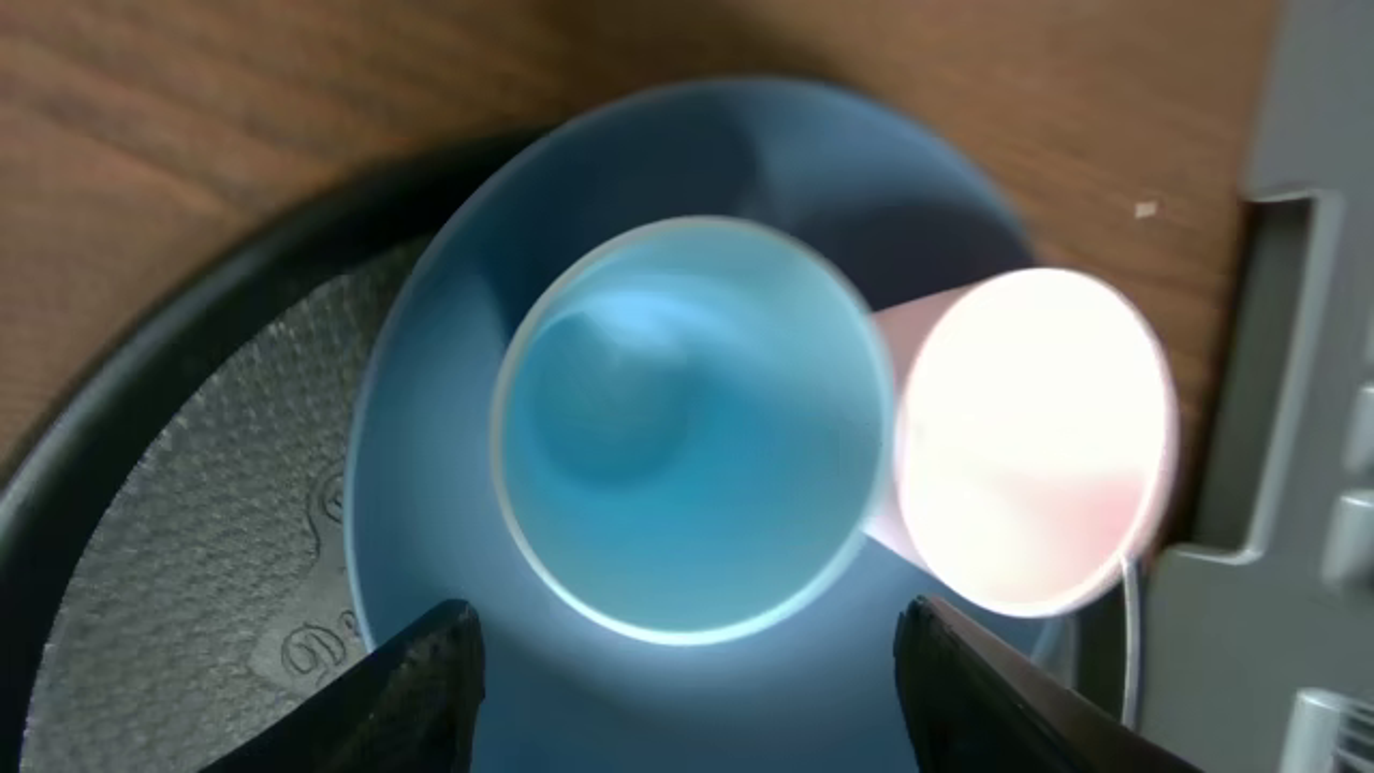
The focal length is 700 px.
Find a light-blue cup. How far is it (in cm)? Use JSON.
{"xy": [692, 430], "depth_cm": 19.9}
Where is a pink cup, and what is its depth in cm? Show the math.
Location: (1040, 439)
Edge pixels: (1019, 617), (1029, 269)
Size in the image = sqrt((1029 - 1019)^2 + (617 - 269)^2) = 348 px
Real size ≈ 7.5 cm
Depth = focal length * real size / size in the image = 700 * 7.5 / 348 = 15.1 cm
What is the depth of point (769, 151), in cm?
18.1
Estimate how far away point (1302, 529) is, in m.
0.249
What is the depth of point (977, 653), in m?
0.077
